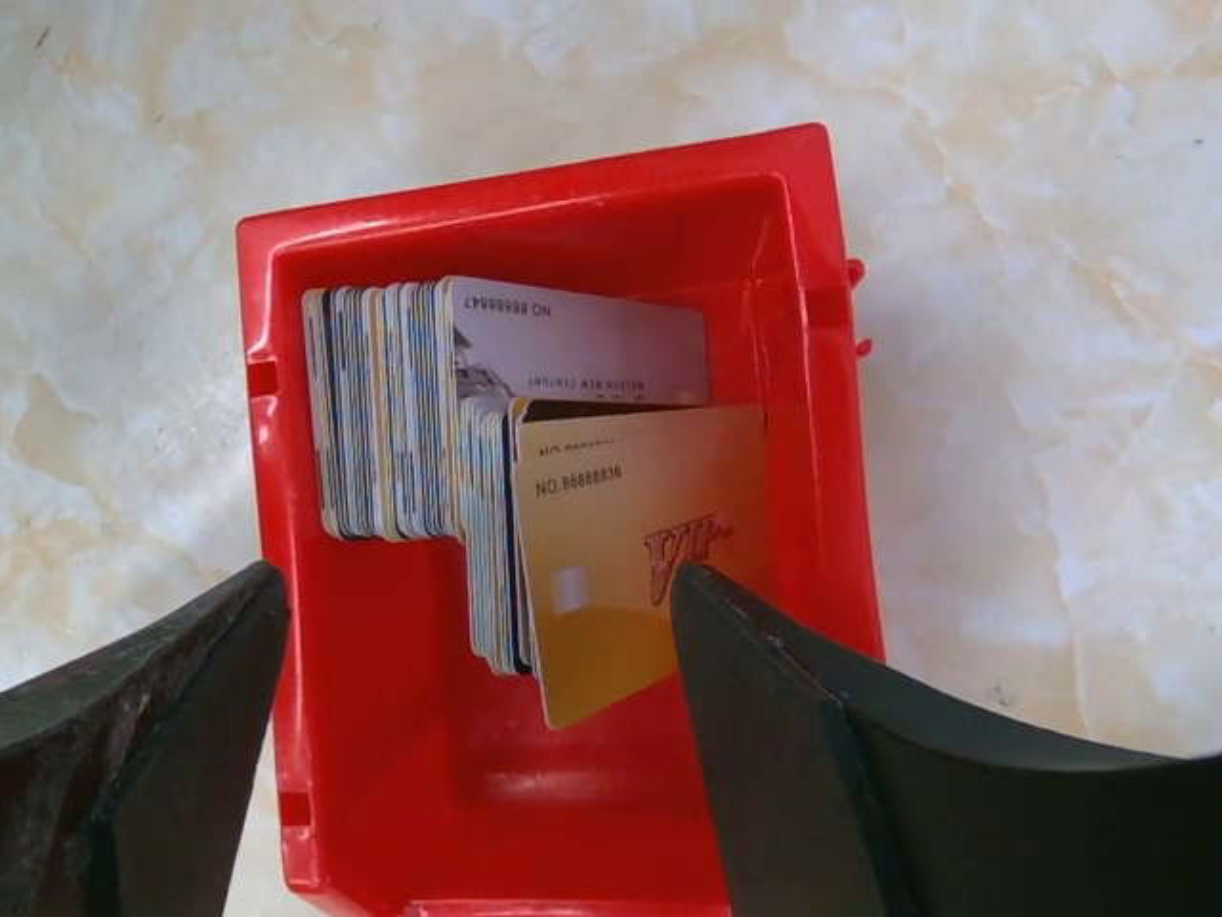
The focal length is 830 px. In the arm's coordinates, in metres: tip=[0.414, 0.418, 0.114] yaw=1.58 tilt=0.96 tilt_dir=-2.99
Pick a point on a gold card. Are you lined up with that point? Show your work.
Gold card: at (642, 486)
Where the gripper would land if it went straight down: (500, 572)
Offset right in the image ≈ 0.028 m
Offset up in the image ≈ 0.018 m
Image right, in the arm's axes = (cos(yaw), sin(yaw)) = (cos(1.58), sin(1.58)) = (-0.009, 1.000)
Image up, in the arm's axes = (-sin(yaw), cos(yaw)) = (-1.000, -0.009)
Move = offset right * image right + offset up * image up = 0.028 * (-0.009, 1.000) + 0.018 * (-1.000, -0.009) = (-0.018, 0.028) m
Target = tip + move = (0.414, 0.418) + (-0.018, 0.028) = (0.396, 0.446) m
Length of the move = sqrt((-0.018)^2 + 0.028^2) = 0.033 m
Lined up (within 0.02 m)? 0.033 >= 0.02, so no
